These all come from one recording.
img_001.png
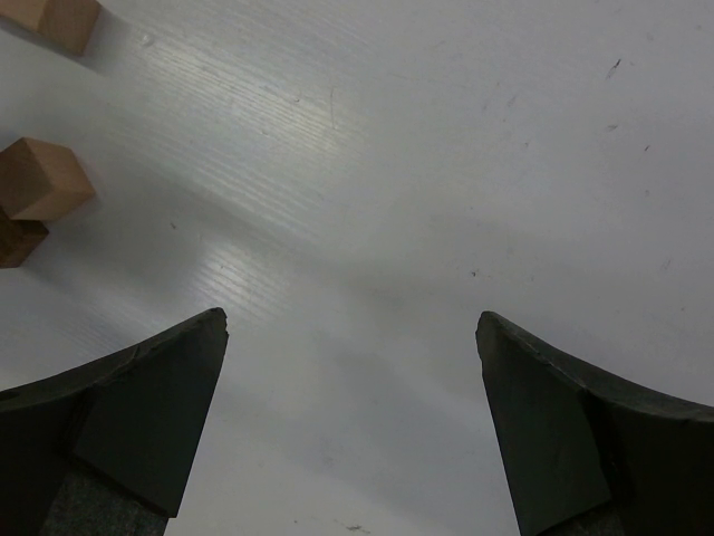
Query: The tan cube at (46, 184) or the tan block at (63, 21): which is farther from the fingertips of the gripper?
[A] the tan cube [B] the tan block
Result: B
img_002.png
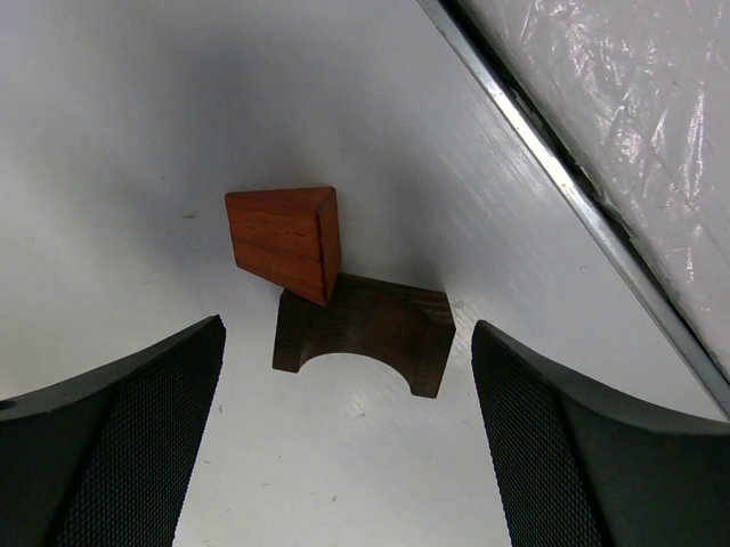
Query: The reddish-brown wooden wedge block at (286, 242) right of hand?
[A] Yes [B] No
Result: B
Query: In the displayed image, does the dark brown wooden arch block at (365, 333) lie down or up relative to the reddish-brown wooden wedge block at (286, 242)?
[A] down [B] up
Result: A
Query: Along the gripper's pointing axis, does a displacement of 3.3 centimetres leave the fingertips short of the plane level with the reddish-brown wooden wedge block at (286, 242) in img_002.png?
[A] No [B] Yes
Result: A
